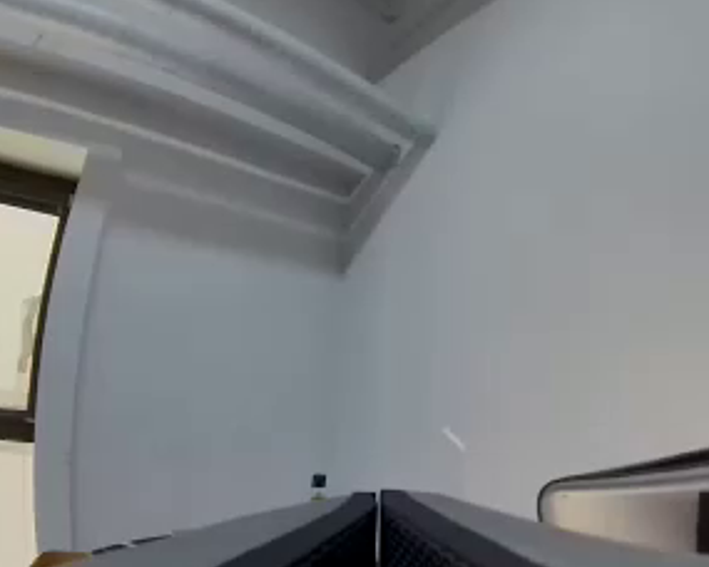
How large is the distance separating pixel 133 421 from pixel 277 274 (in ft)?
2.379

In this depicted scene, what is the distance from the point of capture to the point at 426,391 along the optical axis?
1.114m

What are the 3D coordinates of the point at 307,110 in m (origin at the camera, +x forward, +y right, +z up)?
(1.264, -0.170, 0.605)

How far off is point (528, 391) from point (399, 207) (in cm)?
84.4

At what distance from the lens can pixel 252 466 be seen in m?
1.242

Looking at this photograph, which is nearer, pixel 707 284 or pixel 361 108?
pixel 707 284

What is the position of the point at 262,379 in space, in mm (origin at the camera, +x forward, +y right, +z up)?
(1335, -340, -347)

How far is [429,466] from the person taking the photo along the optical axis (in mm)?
1038

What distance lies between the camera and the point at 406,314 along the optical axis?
1.261m

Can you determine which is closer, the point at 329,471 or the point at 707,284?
the point at 707,284

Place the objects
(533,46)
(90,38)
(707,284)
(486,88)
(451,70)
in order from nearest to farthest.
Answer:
(707,284)
(90,38)
(533,46)
(486,88)
(451,70)

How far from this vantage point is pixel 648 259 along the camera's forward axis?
68.1cm

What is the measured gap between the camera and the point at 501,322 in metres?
0.959

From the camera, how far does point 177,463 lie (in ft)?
3.608

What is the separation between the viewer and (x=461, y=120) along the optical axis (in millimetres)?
1253

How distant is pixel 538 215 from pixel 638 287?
0.333m

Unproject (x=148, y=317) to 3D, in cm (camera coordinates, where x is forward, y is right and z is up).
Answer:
(114.5, -66.8, -10.1)

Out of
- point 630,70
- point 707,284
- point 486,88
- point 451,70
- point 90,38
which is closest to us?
point 707,284

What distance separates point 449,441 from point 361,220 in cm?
97.8

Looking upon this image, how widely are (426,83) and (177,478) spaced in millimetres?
1751

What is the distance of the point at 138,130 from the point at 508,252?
4.236ft

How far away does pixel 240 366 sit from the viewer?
1.293 metres

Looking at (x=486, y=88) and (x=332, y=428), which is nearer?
(x=486, y=88)
